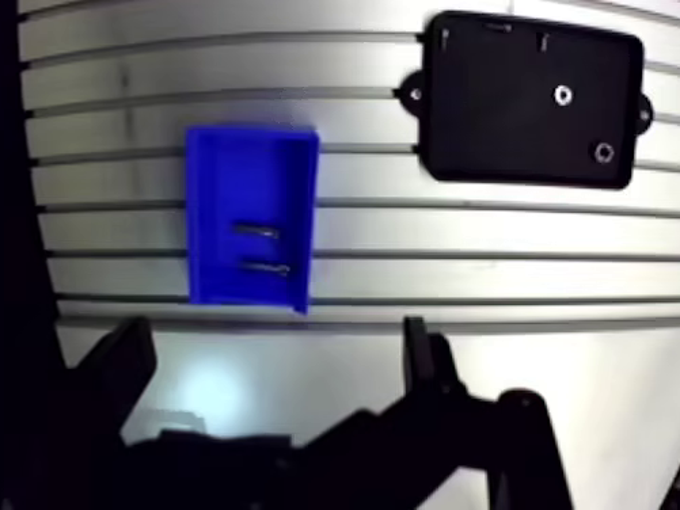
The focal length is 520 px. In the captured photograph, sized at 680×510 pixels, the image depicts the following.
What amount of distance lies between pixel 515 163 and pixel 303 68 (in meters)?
0.205

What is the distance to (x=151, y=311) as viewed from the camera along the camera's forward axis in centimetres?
51.6

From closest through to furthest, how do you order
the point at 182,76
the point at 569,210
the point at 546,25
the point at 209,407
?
1. the point at 546,25
2. the point at 182,76
3. the point at 569,210
4. the point at 209,407

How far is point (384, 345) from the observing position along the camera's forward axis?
508mm

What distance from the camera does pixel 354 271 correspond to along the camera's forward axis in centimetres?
49.4

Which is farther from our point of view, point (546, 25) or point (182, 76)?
point (182, 76)

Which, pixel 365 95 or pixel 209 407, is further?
pixel 209 407

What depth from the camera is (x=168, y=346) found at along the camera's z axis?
0.517m

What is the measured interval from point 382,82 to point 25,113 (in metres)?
0.359

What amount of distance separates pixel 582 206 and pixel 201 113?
36.7cm

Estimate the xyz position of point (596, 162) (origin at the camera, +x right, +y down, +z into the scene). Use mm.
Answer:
(239, -89, 439)

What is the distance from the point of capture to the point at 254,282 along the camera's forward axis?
47.9 centimetres

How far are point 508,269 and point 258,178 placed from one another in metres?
0.252

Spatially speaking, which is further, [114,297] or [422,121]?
[114,297]

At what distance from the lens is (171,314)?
51.5 centimetres

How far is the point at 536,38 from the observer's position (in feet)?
1.325

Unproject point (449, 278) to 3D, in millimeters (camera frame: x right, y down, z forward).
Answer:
(105, 23, 493)

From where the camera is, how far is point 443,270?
0.490 metres

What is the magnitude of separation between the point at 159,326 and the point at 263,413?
0.480 feet

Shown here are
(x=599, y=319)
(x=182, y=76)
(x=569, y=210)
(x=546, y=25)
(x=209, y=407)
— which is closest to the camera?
(x=546, y=25)

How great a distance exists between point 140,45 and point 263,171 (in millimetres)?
170

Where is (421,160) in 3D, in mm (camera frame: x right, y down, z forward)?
(72, -84, 453)

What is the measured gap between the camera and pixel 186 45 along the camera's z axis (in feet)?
1.398
